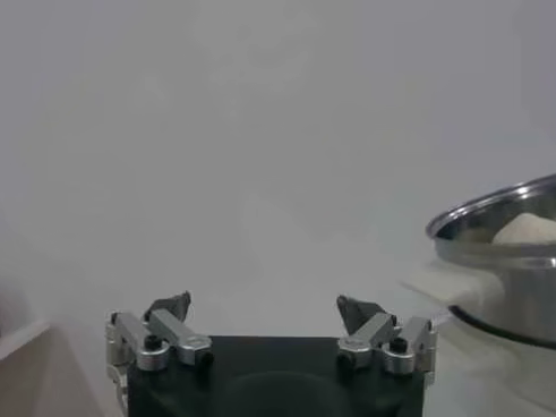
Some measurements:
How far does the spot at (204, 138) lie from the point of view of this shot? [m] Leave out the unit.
0.639
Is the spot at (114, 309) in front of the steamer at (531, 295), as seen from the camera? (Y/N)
N
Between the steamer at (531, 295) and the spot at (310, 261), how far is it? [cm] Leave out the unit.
41.7
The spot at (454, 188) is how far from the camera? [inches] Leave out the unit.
26.2
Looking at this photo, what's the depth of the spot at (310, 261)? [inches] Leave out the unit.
26.1
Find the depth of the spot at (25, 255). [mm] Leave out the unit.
633
